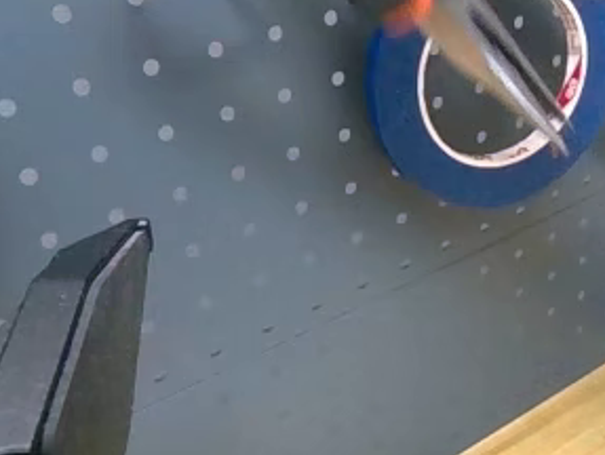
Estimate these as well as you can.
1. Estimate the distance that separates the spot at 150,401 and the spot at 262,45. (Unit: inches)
5.8 inches
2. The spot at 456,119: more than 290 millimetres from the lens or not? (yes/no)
Yes
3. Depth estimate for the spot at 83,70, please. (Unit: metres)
0.277 metres
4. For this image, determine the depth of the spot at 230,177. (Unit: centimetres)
32.2 centimetres
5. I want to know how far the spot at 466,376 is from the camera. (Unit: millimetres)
449 millimetres
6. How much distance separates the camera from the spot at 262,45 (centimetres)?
31.0 centimetres
